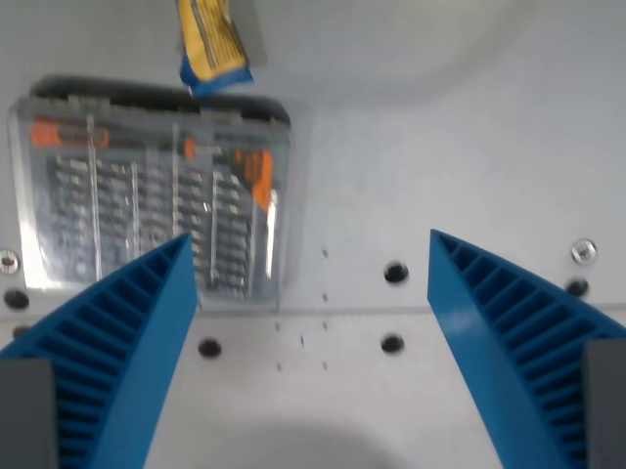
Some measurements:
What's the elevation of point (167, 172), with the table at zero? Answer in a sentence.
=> It's 18 mm up.
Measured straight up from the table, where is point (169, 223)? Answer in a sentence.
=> It's 19 mm up.
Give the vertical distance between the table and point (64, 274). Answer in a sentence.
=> Its height is 20 mm.
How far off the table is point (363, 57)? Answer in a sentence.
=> It's 0 mm up.
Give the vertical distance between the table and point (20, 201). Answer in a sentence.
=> Its height is 15 mm.
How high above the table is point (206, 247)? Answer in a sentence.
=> Its height is 19 mm.
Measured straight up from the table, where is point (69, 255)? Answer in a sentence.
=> It's 19 mm up.
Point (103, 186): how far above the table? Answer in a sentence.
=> It's 19 mm up.
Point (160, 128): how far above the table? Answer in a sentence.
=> Its height is 15 mm.
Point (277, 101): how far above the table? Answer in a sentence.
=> Its height is 0 mm.
